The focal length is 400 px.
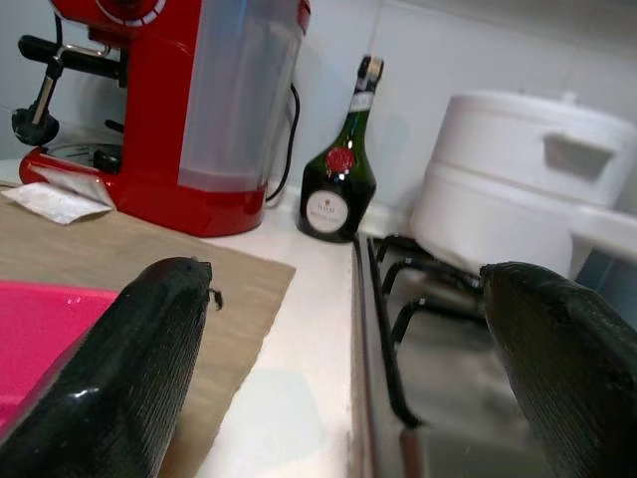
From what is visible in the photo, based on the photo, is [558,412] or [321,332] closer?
[558,412]

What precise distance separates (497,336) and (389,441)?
12.1 cm

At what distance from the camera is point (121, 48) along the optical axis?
0.413 meters

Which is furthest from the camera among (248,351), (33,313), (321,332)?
(321,332)

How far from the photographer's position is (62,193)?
1.333 ft

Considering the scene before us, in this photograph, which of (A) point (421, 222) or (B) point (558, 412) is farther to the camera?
(A) point (421, 222)

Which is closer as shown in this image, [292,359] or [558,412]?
[558,412]

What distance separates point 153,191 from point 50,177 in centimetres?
10.7

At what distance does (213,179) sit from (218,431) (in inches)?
11.36

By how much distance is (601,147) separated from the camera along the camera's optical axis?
0.334 m

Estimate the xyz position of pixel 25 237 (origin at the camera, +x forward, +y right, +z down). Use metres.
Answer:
(0.337, -0.245, 0.003)

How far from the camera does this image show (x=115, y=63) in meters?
0.489

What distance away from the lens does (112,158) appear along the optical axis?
442 millimetres

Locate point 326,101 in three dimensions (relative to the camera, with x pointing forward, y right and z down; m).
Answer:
(0.583, 0.012, -0.191)

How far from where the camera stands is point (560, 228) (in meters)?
0.356

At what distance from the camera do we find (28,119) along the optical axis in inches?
17.66

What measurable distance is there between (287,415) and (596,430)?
17.3 cm

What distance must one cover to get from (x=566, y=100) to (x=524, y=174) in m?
0.104

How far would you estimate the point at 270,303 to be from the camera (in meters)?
0.331

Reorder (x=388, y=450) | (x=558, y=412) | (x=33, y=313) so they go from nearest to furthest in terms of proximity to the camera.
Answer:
(x=558, y=412) → (x=33, y=313) → (x=388, y=450)

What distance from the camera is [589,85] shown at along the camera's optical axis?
21.75 inches

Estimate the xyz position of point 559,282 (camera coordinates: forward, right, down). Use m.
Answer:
(0.078, 0.047, 0.010)
